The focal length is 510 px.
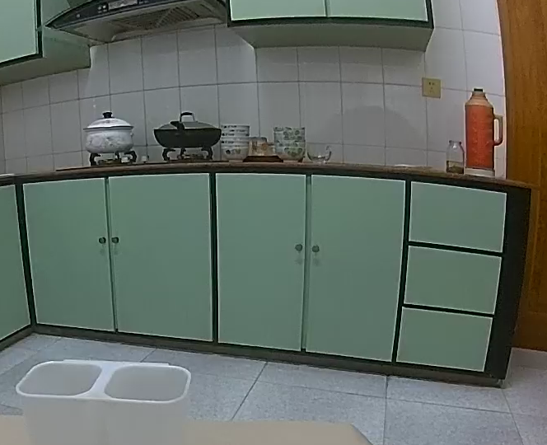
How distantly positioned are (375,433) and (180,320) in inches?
37.94

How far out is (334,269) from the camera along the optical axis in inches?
74.46

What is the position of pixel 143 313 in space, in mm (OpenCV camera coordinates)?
(-555, 386, 2090)

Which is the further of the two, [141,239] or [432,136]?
[432,136]

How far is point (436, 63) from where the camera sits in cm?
221.6

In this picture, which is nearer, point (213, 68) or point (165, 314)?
point (165, 314)

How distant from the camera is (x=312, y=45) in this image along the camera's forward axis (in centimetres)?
231.4

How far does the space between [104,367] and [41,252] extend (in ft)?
6.361

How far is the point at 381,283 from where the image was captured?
1.859 metres

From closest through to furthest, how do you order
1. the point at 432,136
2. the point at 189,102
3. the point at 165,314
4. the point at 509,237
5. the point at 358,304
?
the point at 509,237
the point at 358,304
the point at 165,314
the point at 432,136
the point at 189,102

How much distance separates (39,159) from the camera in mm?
2697

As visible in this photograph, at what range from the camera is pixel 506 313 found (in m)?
1.759

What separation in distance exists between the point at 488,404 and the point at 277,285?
937 mm

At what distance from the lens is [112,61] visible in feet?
8.328

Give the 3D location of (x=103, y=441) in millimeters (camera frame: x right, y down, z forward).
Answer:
(-147, 190, 395)

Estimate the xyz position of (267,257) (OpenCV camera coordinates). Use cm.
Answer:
(-2.4, 13.4, 194.4)

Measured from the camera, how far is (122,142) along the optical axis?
2248mm

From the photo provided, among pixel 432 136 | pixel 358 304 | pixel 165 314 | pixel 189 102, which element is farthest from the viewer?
pixel 189 102

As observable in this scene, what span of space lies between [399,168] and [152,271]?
107.1 centimetres

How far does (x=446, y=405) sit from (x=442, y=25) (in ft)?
5.429

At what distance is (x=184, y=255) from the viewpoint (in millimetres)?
2014

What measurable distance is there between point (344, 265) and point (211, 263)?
52.6 cm

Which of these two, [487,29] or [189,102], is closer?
[487,29]
